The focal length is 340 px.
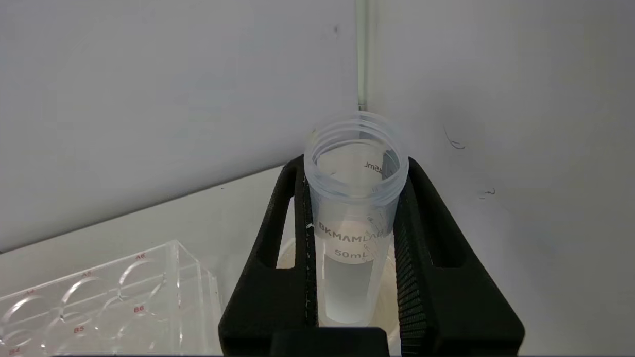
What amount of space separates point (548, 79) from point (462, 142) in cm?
7.8

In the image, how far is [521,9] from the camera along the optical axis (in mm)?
135

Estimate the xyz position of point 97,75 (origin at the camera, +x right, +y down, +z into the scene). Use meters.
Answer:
(-0.160, -0.075, 0.244)

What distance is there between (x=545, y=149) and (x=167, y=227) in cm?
31.1

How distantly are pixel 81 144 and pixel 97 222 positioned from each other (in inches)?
4.37

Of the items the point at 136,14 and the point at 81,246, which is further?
the point at 81,246

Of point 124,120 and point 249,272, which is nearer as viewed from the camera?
point 249,272

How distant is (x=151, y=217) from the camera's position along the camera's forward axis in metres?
0.337

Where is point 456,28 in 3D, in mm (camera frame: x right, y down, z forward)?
(75, -81, 179)

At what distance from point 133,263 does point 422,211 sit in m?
0.198

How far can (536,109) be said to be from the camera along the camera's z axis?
14.4 cm

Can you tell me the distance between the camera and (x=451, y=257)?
0.114 metres

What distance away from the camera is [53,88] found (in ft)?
0.791

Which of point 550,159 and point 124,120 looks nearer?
point 550,159

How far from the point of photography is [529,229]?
174 mm

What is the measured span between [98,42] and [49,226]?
217 mm

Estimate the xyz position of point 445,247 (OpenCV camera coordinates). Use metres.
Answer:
(0.046, 0.025, 0.118)

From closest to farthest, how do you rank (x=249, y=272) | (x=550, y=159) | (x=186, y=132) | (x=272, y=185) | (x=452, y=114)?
(x=249, y=272)
(x=550, y=159)
(x=452, y=114)
(x=186, y=132)
(x=272, y=185)

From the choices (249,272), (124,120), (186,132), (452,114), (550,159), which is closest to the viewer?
(249,272)

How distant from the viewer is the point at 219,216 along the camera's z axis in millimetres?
328

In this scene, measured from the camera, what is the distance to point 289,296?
0.098 metres

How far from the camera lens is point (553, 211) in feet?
0.502

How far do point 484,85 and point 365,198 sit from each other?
0.320ft
